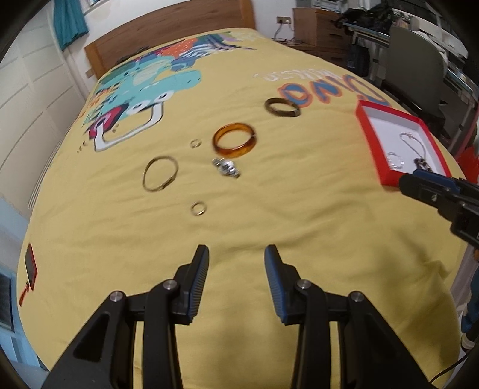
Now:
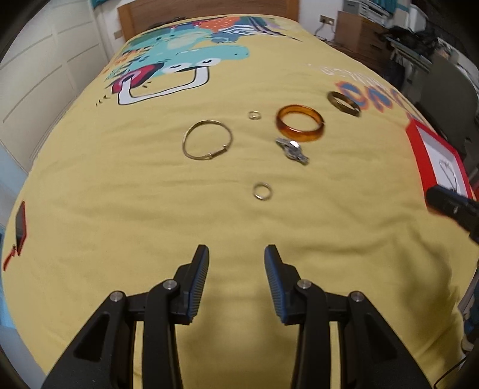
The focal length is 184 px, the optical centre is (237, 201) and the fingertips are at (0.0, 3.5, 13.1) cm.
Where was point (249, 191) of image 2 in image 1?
[188, 210]
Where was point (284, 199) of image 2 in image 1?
[215, 211]
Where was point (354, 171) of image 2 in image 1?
[283, 173]
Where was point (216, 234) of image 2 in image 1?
[168, 247]
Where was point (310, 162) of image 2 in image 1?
[241, 174]
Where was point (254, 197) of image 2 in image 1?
[192, 214]
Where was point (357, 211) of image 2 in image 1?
[284, 209]
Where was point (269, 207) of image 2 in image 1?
[203, 220]
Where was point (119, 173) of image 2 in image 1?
[101, 211]
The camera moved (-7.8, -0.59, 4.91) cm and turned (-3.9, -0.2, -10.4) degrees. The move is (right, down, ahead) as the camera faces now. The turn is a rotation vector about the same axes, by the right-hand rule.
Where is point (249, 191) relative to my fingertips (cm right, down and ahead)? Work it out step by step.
Match in image 1: (188, 210)
Lens distortion: small
With the camera's turn undone = (188, 210) rotated by (3.9, 0.2, 10.4) degrees = (189, 189)
Parallax in x = 189 - 249 = -60 px
Pixels from centre = 189 - 237 = -48 px
Depth = (focal length · move right - pixels from centre · move ahead) / parallax = (184 · (-7.8) - (-48) · 4.91) / (-60) = (-1435.2 - (-235.68)) / (-60) = -1199.52 / (-60) = 20.0 cm
Right of the camera = (x - centre x) · depth / focal length = (249 - 237) · 20.0 / 184 = 1.3 cm
Down from the camera = (y - centre y) · depth / focal length = (191 - 201) · 20.0 / 184 = -1.1 cm
From the fingertips = (right, down, depth) - fingertips = (1.3, -1.1, 20.0) - (0.0, 3.5, 13.1) = (1.3, -4.6, 6.9) cm
Between the fingers? no
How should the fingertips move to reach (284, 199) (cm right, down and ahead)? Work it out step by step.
Match in image 1: (215, 211)
Lens distortion: small
With the camera's turn undone = (215, 211) rotated by (3.9, 0.2, 10.4) degrees = (215, 194)
Parallax in x = 215 - 284 = -69 px
Pixels from centre = 215 - 237 = -22 px
Depth = (focal length · move right - pixels from centre · move ahead) / parallax = (184 · (-7.8) - (-22) · 4.91) / (-69) = (-1435.2 - (-108.02)) / (-69) = -1327.18 / (-69) = 19.2 cm
Right of the camera ≈ 5.1 cm
Down from the camera ≈ -0.3 cm
From the fingertips = (right, down, depth) - fingertips = (5.1, -0.3, 19.2) - (0.0, 3.5, 13.1) = (5.1, -3.8, 6.1) cm
Between the fingers? no
